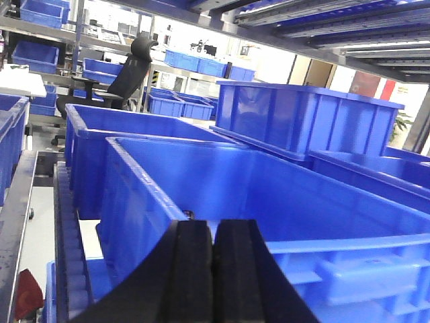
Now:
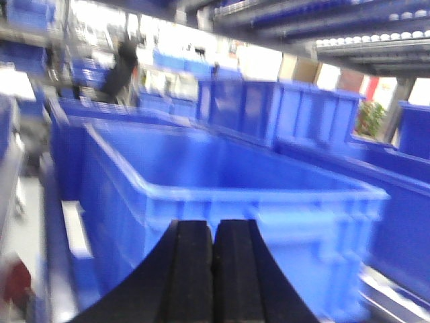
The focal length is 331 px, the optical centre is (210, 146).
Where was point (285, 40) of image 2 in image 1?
[313, 43]
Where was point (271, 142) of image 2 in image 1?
[303, 157]
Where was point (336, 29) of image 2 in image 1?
[374, 34]
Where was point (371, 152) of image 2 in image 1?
[408, 167]
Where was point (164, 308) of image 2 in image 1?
on the gripper
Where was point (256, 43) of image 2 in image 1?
[281, 46]
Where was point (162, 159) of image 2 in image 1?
[189, 175]
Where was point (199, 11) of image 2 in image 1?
[224, 15]
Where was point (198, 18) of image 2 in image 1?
[222, 22]
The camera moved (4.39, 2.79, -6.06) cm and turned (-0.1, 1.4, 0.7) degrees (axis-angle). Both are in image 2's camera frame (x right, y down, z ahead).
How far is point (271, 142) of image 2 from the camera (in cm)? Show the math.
Match in image 1: (303, 157)
Lens distortion: small
With the camera's turn undone = (303, 157) rotated by (0.1, -1.4, -0.7) degrees = (294, 155)
Parallax in x = 294 - 271 = 23 px
Pixels from centre = 294 - 210 = 84 px
Depth = (focal length * move right - pixels from centre * move ahead) / parallax = (331 * 4.39 - 84 * (-6.06)) / 23 = (1453.09 - (-509.04)) / 23 = 1962.13 / 23 = 85.3 cm
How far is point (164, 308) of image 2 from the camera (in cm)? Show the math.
Match in image 1: it moves with the camera, so can't triangulate
Depth ~ 7.4 cm
